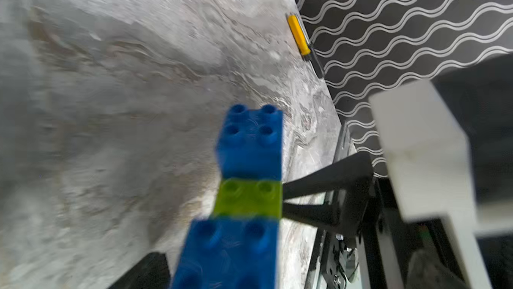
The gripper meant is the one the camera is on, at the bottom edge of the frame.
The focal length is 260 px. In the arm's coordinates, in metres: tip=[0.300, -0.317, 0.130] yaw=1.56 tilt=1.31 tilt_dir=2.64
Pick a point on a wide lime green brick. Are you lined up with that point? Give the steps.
Wide lime green brick: pixel (242, 194)
Where the gripper would land if lowered vertically: (107, 276)
Gap right in the picture ≈ -0.001 m
Gap up in the picture ≈ 0.029 m
Picture right, in the arm's axes = (cos(yaw), sin(yaw)) = (cos(1.56), sin(1.56)) = (0.011, 1.000)
Picture up, in the arm's axes = (-sin(yaw), cos(yaw)) = (-1.000, 0.011)
Move = gap right × picture right + gap up × picture up = -0.001 × (0.011, 1.000) + 0.029 × (-1.000, 0.011) = (-0.029, -0.001) m
Goal = tip + move = (0.300, -0.317) + (-0.029, -0.001) = (0.271, -0.318) m
Distance to move = √((-0.029)² + (-0.001)²) = 0.029 m
Lined up (within 0.02 m)? 0.029 ≥ 0.02, so no
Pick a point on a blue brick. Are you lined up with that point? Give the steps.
Blue brick: pixel (250, 137)
Where the gripper would land if lowered vertically: (107, 276)
Gap right in the picture ≈ -0.007 m (as if seen from straight overhead; perspective puts the point's pixel right of the landing spot)
Gap up in the picture ≈ 0.053 m
Picture right, in the arm's axes = (cos(yaw), sin(yaw)) = (cos(1.56), sin(1.56)) = (0.011, 1.000)
Picture up, in the arm's axes = (-sin(yaw), cos(yaw)) = (-1.000, 0.011)
Move = gap right × picture right + gap up × picture up = -0.007 × (0.011, 1.000) + 0.053 × (-1.000, 0.011) = (-0.053, -0.006) m
Goal = tip + move = (0.300, -0.317) + (-0.053, -0.006) = (0.247, -0.323) m
Distance to move = √((-0.053)² + (-0.006)²) = 0.053 m
Lined up (within 0.02 m)? 0.053 ≥ 0.02, so no
